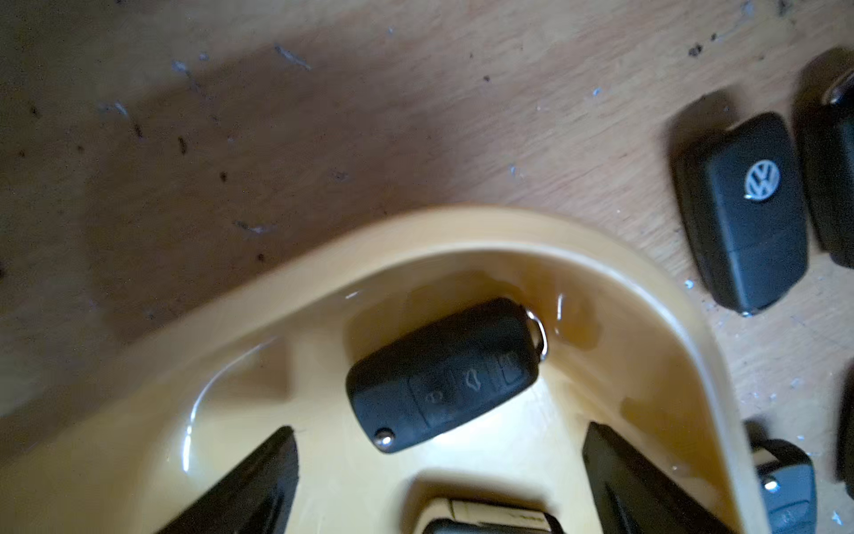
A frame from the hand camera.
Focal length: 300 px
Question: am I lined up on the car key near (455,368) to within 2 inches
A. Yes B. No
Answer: A

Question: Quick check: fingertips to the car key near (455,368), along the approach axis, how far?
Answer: 0.3 inches

